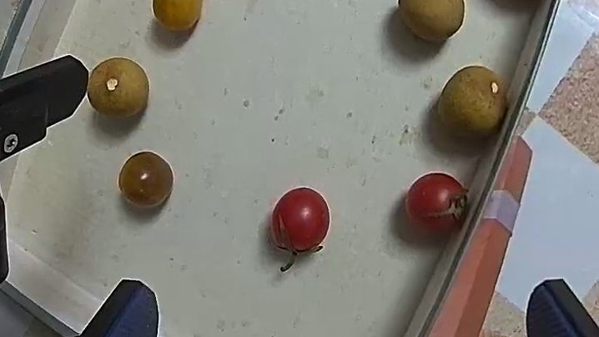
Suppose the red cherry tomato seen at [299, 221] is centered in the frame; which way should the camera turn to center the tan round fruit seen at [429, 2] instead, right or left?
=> Right
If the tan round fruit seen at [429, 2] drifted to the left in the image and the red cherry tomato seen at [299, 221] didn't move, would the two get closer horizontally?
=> Yes
